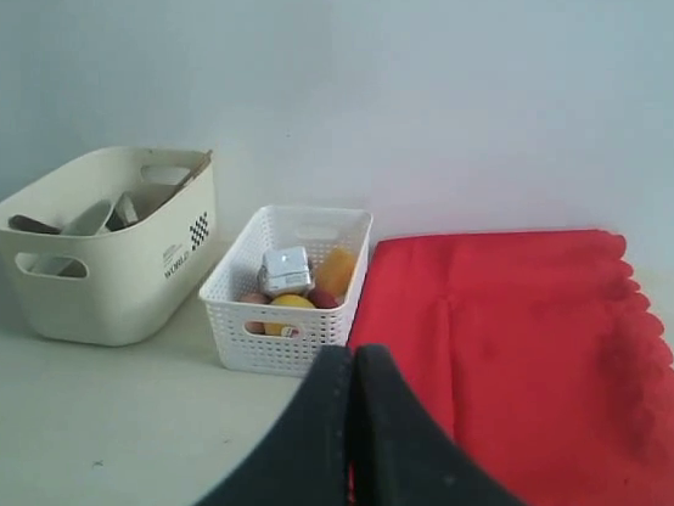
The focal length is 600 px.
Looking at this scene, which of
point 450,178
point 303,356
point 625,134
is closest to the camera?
point 303,356

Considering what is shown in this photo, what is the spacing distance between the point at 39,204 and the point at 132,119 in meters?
0.17

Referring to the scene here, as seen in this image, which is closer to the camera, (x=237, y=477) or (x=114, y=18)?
(x=237, y=477)

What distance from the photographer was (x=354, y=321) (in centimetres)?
64.7

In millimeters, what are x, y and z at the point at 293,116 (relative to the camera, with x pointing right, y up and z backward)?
(-53, 168, -727)

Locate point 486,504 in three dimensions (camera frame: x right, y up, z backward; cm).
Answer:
(1.7, -2.8, -6.8)

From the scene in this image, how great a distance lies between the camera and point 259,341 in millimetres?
591

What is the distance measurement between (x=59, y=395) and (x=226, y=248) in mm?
303

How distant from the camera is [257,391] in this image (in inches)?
23.26

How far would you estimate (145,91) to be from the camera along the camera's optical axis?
744 millimetres

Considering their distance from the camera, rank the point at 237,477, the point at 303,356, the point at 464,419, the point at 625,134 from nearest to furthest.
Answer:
1. the point at 237,477
2. the point at 464,419
3. the point at 303,356
4. the point at 625,134

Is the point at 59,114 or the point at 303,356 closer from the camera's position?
the point at 303,356

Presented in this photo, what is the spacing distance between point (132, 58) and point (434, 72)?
364mm

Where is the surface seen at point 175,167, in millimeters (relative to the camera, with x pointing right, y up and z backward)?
(-207, 111, -773)

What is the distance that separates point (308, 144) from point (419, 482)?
2.273 feet

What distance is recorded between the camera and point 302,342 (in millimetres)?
581

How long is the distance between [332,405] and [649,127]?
0.69 m

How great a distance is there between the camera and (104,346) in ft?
2.14

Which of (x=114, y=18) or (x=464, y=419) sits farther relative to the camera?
(x=114, y=18)

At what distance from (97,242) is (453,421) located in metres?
0.36

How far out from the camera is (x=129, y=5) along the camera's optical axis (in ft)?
2.25

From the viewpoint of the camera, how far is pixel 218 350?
0.62m

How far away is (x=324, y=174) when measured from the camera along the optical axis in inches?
30.10
